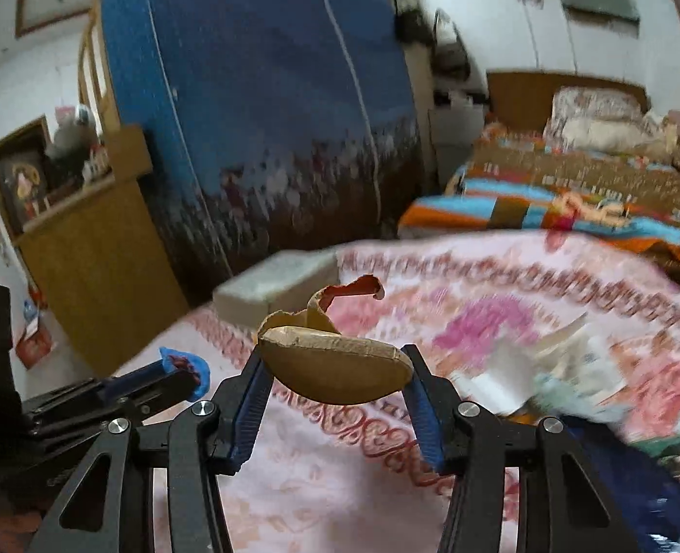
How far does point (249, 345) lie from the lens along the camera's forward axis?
0.260 metres

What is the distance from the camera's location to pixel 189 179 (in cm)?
67.9

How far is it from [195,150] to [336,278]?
1.866 ft

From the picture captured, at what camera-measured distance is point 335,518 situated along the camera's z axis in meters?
0.118

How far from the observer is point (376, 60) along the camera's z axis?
1.169 m

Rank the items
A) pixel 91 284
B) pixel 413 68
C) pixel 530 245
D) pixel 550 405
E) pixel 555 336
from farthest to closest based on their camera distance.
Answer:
1. pixel 413 68
2. pixel 91 284
3. pixel 530 245
4. pixel 555 336
5. pixel 550 405

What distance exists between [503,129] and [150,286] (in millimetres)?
2207

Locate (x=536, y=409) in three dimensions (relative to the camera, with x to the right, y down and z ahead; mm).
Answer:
(113, 76, 132)

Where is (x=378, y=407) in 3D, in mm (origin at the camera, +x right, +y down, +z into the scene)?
(24, 80, 170)

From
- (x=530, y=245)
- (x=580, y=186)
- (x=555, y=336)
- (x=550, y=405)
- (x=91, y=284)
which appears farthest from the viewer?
(x=580, y=186)

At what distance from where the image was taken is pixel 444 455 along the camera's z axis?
0.061 metres

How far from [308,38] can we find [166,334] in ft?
3.477

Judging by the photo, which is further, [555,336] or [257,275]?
[257,275]

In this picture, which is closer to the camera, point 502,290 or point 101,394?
point 101,394

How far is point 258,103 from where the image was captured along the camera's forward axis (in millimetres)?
738

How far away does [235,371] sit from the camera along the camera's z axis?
0.750ft

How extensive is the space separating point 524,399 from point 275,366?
139mm

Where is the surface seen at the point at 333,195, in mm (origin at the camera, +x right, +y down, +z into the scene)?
(-22, -293, 1056)

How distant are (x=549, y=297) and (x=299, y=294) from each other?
0.231m

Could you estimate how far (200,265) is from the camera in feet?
2.915

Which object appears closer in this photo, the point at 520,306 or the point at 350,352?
the point at 350,352

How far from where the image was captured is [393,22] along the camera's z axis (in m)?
1.285

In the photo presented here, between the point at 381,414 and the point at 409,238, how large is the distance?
50.1cm
